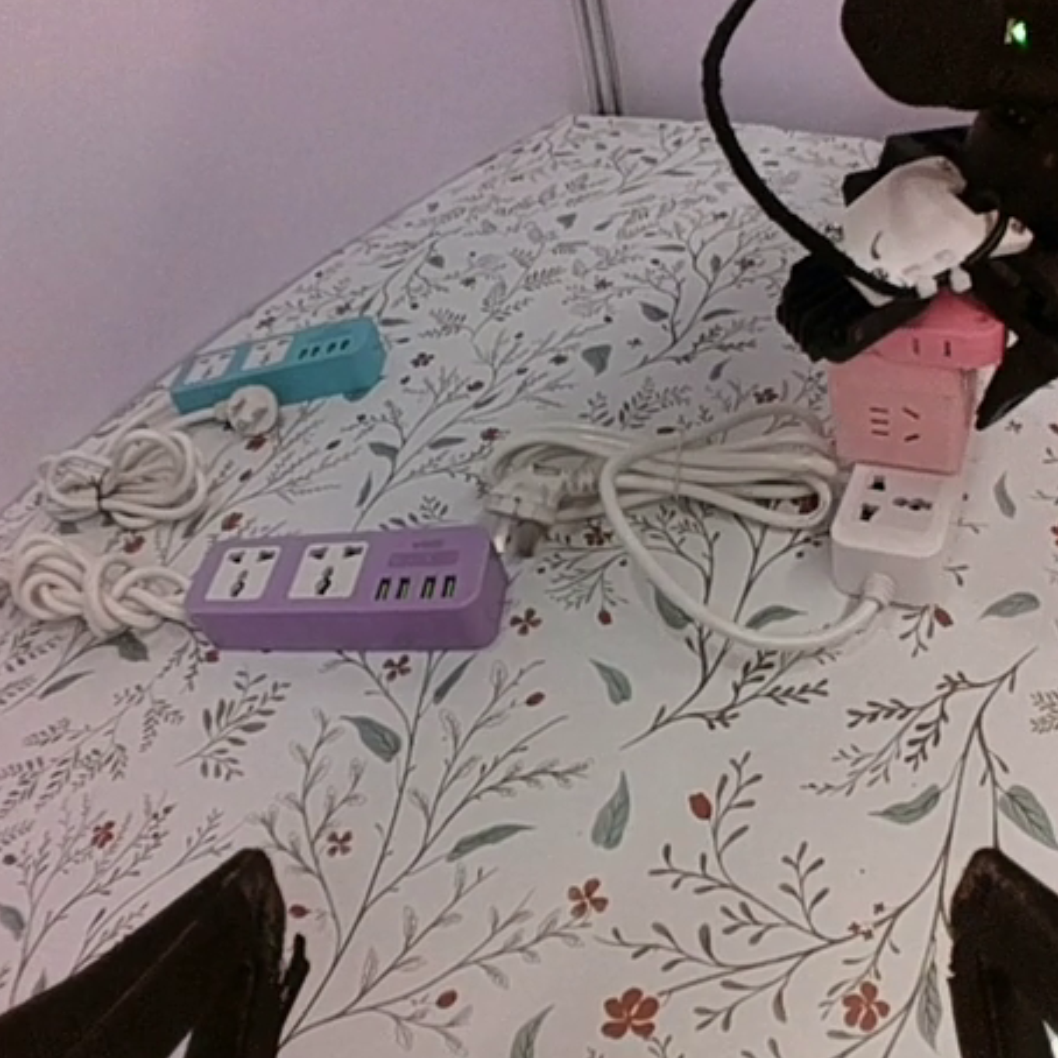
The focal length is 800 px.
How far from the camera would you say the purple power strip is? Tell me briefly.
About 0.339m.
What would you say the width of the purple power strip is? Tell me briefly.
Somewhere near 0.054m.
